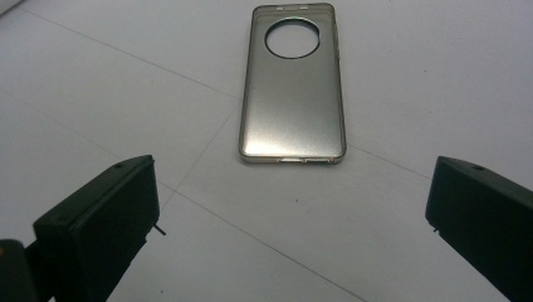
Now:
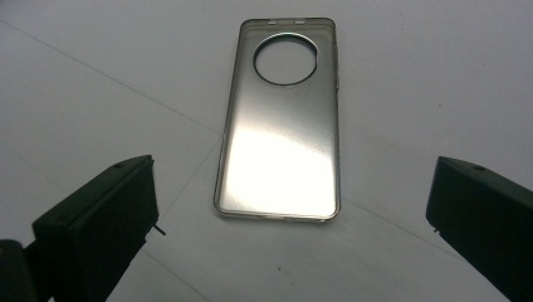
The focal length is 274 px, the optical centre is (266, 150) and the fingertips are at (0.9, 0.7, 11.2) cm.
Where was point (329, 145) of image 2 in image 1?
[334, 103]
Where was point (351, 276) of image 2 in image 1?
[357, 203]
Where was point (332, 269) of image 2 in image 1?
[341, 199]
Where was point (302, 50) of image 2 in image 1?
[306, 31]
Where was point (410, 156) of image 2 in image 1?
[402, 111]
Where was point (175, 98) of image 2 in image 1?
[198, 72]
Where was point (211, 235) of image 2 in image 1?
[237, 177]
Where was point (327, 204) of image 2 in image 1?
[335, 146]
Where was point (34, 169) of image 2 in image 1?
[75, 133]
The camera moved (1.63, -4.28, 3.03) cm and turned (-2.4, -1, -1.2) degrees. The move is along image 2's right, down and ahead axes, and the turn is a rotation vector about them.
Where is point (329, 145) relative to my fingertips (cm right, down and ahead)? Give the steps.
Same point in image 1: (334, 103)
Lens distortion: small
Without the rotation = (334, 103) rotated by (2.4, 1, 1.2) degrees = (341, 92)
Shift in y = 92 − 145 = -53 px
Pixels from centre = 92 − 150 = -58 px
Depth = (focal length × move down − pixels from centre × move ahead) / shift = (274 × (-4.28) − (-58) × 3.03) / (-53) = (-1172.72 − (-175.74)) / (-53) = -996.98 / (-53) = 18.8 cm
Right of the camera = (x − centre x) × depth / focal length = (329 − 266) × 18.8 / 274 = 4.3 cm
Down from the camera = (y − centre y) × depth / focal length = (145 − 150) × 18.8 / 274 = -0.3 cm
Offset = (right, down, depth) − fingertips = (4.3, -0.3, 18.8) − (0.9, 0.7, 11.2) = (3.4, -1.0, 7.6) cm
If I closed now, would that point be between the fingertips? no
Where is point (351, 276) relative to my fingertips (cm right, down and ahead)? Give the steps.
Same point in image 1: (357, 203)
Lens distortion: small
Without the rotation = (357, 203) rotated by (2.4, 1, 1.2) degrees = (361, 193)
Shift in y = 193 − 276 = -83 px
Pixels from centre = 193 − 150 = 43 px
Depth = (focal length × move down − pixels from centre × move ahead) / shift = (274 × (-4.28) − 43 × 3.03) / (-83) = (-1172.72 − 130.29) / (-83) = -1303.01 / (-83) = 15.7 cm
Right of the camera = (x − centre x) × depth / focal length = (351 − 266) × 15.7 / 274 = 4.9 cm
Down from the camera = (y − centre y) × depth / focal length = (276 − 150) × 15.7 / 274 = 7.2 cm
Offset = (right, down, depth) − fingertips = (4.9, 7.2, 15.7) − (0.9, 0.7, 11.2) = (4.0, 6.5, 4.5) cm
If I closed now, would that point be between the fingertips? no
